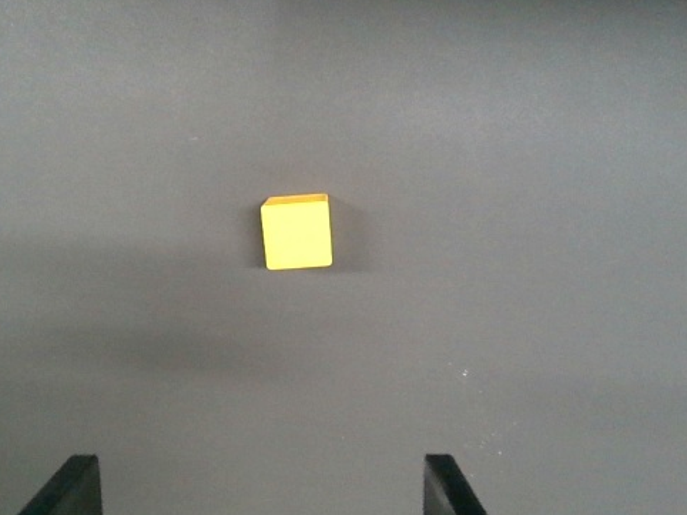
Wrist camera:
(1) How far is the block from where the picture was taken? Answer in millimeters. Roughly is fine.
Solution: It's roughly 413 mm from the lens.
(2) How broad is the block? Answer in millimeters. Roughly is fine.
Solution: Best guess: 50 mm.
